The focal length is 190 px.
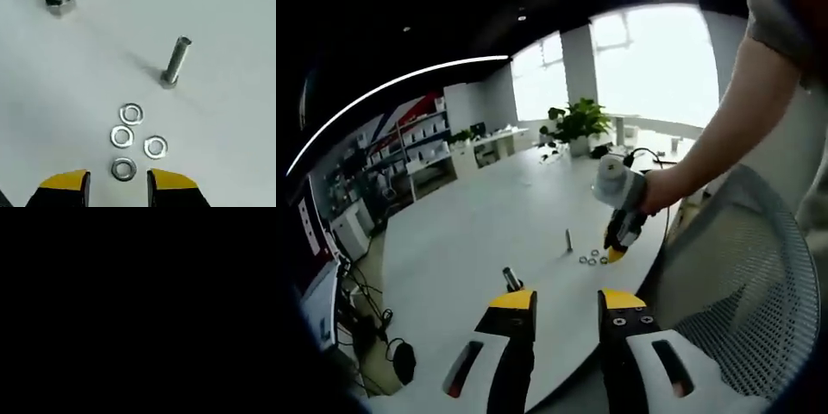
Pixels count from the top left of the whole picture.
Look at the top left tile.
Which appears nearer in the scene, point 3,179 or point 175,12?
point 3,179

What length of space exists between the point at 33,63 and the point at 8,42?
0.053m

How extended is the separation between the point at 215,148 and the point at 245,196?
0.058m

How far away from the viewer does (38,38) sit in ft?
0.577

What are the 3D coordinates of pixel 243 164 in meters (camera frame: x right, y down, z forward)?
(0.094, 0.055, 0.145)

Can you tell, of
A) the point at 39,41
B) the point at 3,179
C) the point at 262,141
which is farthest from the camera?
the point at 39,41

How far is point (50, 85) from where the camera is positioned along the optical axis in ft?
0.523

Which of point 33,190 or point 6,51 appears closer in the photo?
point 33,190

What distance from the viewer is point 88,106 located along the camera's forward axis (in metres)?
0.155

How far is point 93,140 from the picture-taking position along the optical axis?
0.480 ft

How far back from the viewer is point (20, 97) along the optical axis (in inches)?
6.06

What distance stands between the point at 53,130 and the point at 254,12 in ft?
0.916

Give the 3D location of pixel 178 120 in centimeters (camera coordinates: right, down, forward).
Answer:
(3.4, 1.4, 15.5)

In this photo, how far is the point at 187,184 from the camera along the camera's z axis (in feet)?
0.299

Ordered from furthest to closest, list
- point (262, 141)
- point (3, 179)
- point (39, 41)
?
point (39, 41) → point (262, 141) → point (3, 179)

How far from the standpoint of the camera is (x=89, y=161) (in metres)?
0.141

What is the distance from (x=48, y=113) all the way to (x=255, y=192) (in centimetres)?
20.0

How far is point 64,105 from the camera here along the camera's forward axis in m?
0.154

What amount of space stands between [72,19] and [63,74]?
6.9 cm

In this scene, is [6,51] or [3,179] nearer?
[3,179]

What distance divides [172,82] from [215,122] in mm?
51

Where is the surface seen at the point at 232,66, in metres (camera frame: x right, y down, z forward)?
(0.096, -0.034, 0.174)

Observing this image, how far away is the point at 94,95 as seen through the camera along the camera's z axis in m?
0.159
